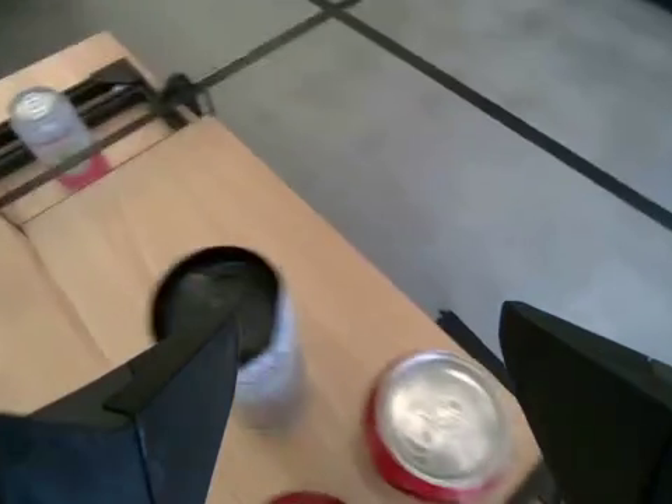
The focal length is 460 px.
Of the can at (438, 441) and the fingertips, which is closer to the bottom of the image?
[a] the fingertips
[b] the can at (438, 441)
b
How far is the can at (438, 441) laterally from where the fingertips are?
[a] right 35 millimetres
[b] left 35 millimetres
a
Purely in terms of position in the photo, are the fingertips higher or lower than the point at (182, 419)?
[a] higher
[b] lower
a
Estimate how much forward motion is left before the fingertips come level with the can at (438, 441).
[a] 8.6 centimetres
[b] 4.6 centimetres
b
